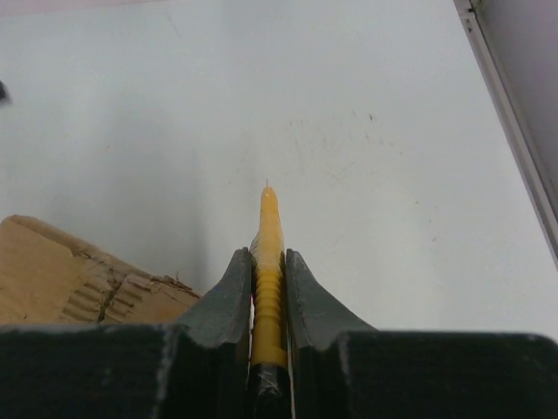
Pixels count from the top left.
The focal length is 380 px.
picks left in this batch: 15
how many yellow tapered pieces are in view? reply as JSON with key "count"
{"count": 1}
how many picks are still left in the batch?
There are 15 picks left in the batch.
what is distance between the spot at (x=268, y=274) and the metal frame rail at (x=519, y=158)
Approximately 0.508 meters.
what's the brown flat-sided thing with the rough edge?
It looks like a piece of cardboard, probably part of a box.
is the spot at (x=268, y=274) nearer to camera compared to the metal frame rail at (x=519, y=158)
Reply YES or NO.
YES.
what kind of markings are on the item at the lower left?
It has dark stripes or bars on its surface.
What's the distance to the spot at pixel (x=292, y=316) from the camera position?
Approximately 0.086 meters.
